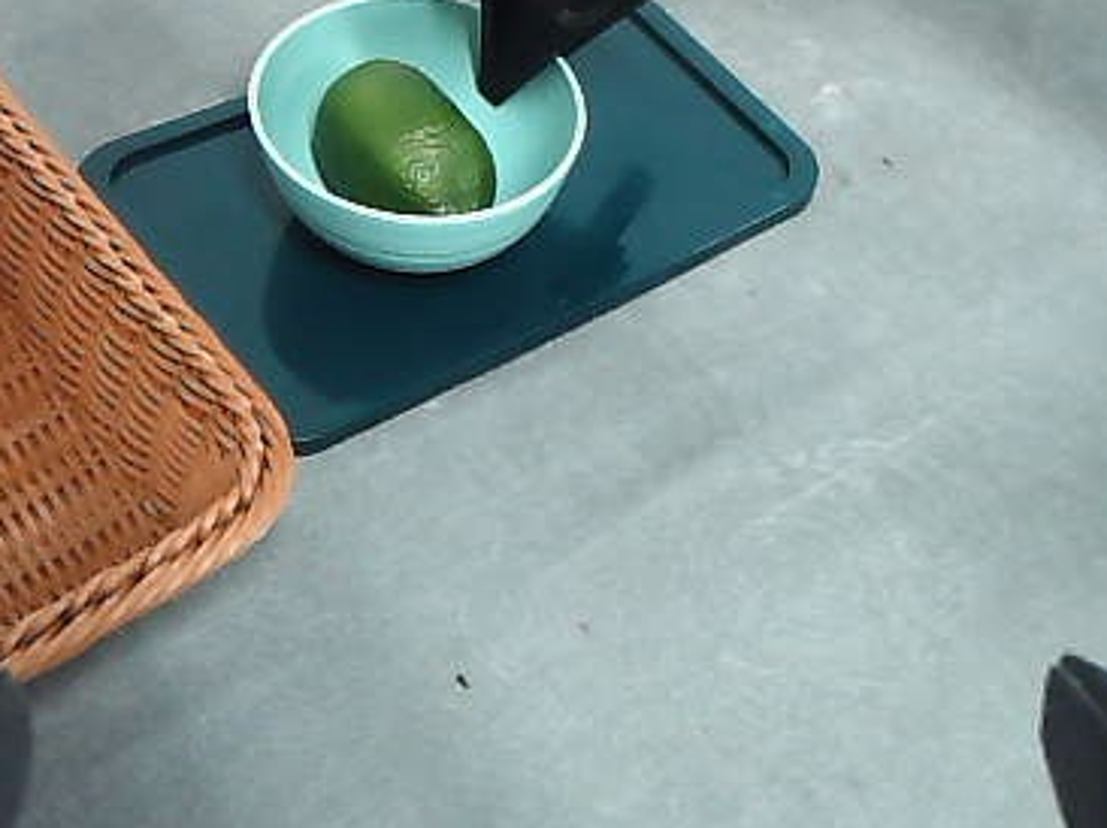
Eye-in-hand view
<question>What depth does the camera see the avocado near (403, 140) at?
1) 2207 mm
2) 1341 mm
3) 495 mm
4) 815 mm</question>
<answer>3) 495 mm</answer>
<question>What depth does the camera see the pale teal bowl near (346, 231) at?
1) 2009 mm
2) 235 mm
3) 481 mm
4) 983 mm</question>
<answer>3) 481 mm</answer>
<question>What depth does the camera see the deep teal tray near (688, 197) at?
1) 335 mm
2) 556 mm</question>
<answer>2) 556 mm</answer>
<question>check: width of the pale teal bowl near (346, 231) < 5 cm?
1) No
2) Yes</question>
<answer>1) No</answer>
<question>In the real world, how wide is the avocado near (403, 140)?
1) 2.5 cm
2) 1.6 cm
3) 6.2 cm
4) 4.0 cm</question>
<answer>3) 6.2 cm</answer>
